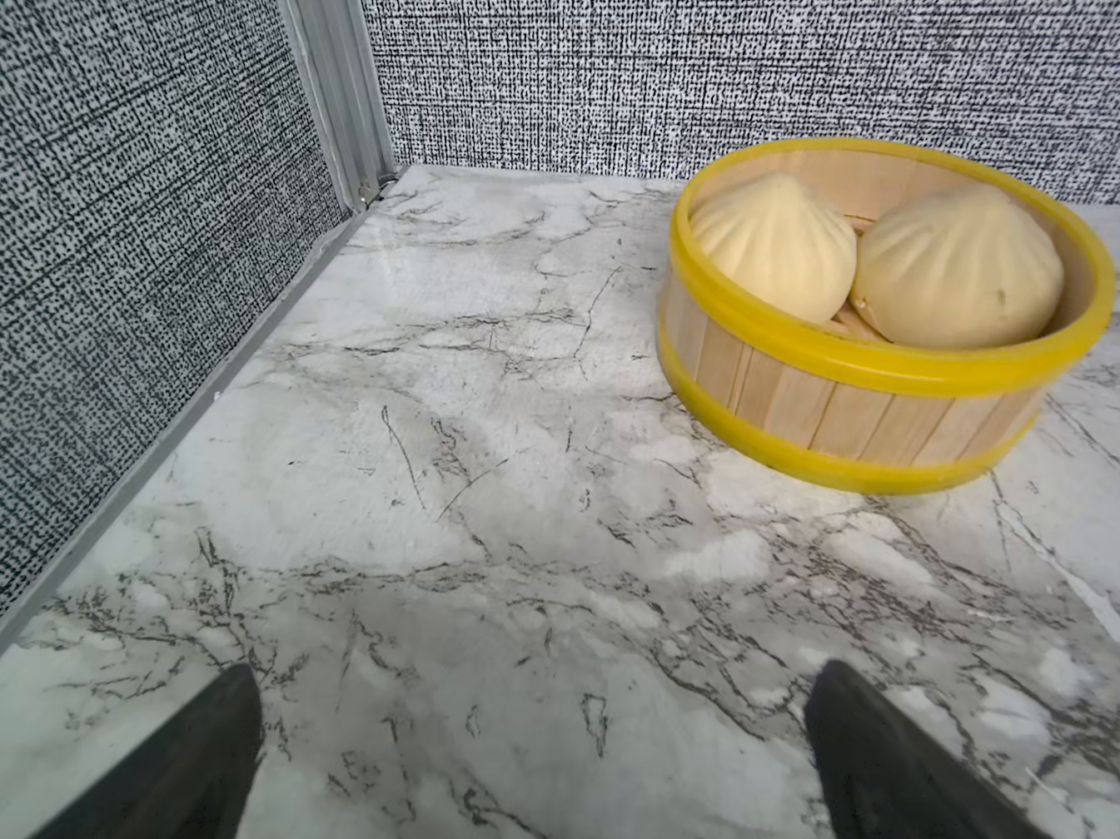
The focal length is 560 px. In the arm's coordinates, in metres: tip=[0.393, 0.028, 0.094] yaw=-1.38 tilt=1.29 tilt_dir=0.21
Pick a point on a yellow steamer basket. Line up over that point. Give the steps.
Yellow steamer basket: pixel (863, 414)
Spot straight below the gripper: (541, 829)
Offset right in the image ~ 0.118 m
Offset up in the image ~ 0.101 m
Image right, in the arm's axes = (cos(yaw), sin(yaw)) = (cos(-1.38), sin(-1.38)) = (0.190, -0.982)
Image up, in the arm's axes = (-sin(yaw), cos(yaw)) = (0.982, 0.190)
Move = offset right * image right + offset up * image up = 0.118 * (0.190, -0.982) + 0.101 * (0.982, 0.190) = (0.122, -0.097) m
Target = tip + move = (0.393, 0.028) + (0.122, -0.097) = (0.515, -0.069) m
Distance to move = sqrt(0.122**2 + (-0.097)**2) = 0.156 m
Lined up already (within 0.02 m)? 0.156 >= 0.02, so no
